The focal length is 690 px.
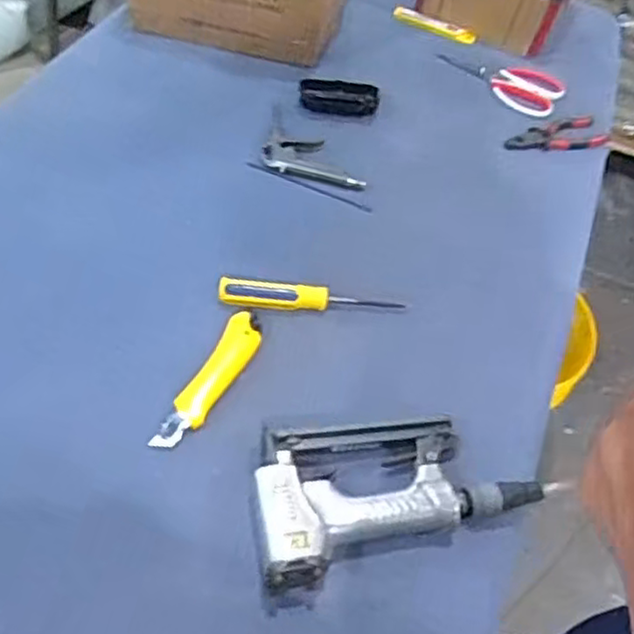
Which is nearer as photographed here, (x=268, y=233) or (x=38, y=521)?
(x=38, y=521)

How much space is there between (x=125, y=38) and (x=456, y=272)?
60.0 centimetres

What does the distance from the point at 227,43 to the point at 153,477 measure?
673mm

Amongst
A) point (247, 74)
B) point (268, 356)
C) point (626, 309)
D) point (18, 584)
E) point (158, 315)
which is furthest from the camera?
point (626, 309)

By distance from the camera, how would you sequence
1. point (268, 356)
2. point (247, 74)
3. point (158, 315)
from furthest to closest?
point (247, 74)
point (158, 315)
point (268, 356)

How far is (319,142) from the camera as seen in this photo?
88.3 centimetres

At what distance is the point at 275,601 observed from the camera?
0.57 metres

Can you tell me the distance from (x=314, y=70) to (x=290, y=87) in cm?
4.7

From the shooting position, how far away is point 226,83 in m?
0.95

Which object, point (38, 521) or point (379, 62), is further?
point (379, 62)

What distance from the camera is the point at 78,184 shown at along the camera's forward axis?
2.746 feet

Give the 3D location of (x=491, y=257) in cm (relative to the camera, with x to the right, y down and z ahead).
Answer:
(21.7, -7.6, 87.8)

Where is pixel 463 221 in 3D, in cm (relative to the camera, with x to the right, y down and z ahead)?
(18.5, -12.3, 88.7)

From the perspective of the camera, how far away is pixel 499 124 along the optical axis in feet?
3.12

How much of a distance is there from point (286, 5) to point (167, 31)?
0.647ft

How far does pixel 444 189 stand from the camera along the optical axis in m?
0.90

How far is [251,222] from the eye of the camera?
83.9 centimetres

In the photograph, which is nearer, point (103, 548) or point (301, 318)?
point (103, 548)

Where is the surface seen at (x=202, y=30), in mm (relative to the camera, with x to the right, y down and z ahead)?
(-170, -428, 982)

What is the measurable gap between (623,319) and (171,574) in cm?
148.9

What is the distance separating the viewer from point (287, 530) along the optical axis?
1.839ft

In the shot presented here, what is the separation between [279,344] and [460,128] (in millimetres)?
441

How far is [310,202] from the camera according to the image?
2.755 feet
